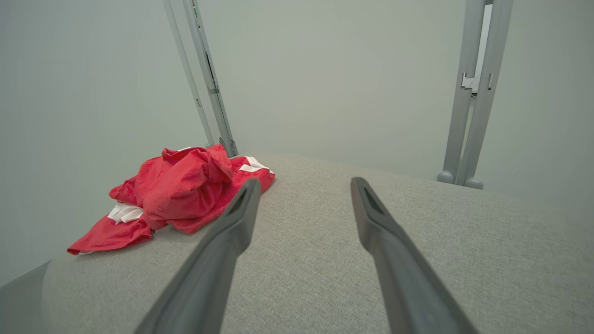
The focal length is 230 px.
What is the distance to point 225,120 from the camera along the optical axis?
119.2 centimetres

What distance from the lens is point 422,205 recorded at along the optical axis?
33.3cm

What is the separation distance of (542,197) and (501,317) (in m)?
0.544

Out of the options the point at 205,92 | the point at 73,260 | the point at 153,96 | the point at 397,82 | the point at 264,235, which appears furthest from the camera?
the point at 205,92

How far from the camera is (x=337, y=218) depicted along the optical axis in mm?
325

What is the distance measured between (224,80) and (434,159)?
0.929m

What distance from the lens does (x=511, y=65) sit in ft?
1.551

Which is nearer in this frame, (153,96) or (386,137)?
(386,137)

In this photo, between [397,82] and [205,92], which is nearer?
[397,82]

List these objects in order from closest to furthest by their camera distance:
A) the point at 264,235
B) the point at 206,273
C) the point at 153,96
1. the point at 206,273
2. the point at 264,235
3. the point at 153,96

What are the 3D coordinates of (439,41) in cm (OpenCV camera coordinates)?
(34.0, -30.1, 53.9)

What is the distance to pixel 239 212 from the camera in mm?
89

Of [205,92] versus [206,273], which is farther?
[205,92]

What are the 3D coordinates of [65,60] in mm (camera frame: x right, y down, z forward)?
(-721, -330, 670)

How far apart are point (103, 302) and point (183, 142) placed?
86.5 cm

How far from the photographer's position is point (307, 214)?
34.3 cm

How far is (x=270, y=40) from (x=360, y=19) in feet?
1.134

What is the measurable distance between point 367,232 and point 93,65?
102.7cm

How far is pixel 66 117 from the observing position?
0.709 metres

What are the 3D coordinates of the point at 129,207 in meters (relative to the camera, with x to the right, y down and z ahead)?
(-0.298, 0.072, 0.399)

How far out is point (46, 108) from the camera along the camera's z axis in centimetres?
66.1

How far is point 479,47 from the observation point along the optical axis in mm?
500

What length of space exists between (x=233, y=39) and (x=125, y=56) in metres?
0.403
